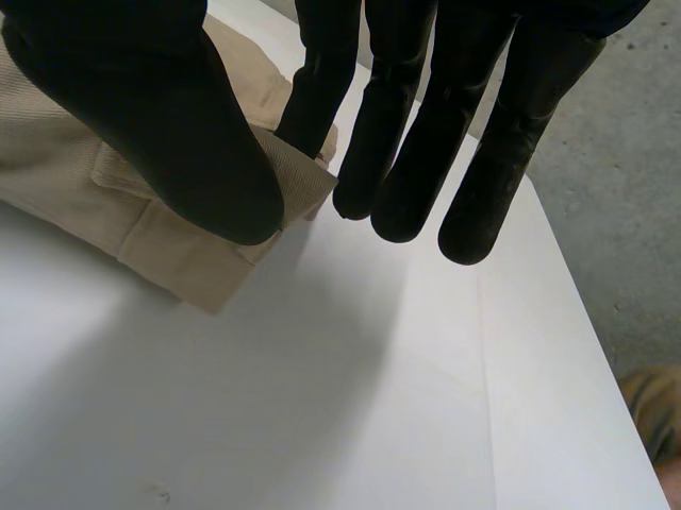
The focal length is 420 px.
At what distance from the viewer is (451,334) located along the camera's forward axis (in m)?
0.246

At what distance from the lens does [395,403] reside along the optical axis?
194 mm

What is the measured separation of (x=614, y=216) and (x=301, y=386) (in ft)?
2.335

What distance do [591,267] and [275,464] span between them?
0.764 metres

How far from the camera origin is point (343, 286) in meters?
0.222

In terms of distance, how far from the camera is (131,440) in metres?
0.130

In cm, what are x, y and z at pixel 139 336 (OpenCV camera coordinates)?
(-7.0, 3.0, 14.9)

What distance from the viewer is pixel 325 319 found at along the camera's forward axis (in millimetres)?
201

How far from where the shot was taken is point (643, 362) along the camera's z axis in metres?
0.821

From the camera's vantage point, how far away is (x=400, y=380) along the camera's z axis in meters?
0.203

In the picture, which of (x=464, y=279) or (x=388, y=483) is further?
(x=464, y=279)

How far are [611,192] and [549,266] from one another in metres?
0.386

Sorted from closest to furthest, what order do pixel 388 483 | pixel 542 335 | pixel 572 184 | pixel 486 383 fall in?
pixel 388 483
pixel 486 383
pixel 542 335
pixel 572 184

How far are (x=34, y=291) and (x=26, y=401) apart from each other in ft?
0.121

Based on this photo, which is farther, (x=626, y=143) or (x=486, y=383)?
(x=626, y=143)

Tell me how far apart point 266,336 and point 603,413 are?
0.252 m

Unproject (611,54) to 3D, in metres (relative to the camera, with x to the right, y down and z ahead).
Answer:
(0.383, -0.275, 0.578)

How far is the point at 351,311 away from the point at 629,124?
24.67 inches

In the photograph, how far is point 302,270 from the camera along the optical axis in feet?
0.699

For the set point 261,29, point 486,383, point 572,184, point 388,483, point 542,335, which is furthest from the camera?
point 572,184

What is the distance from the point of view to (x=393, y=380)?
201 millimetres

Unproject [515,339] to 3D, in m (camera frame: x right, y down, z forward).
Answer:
(0.119, 0.059, 0.278)
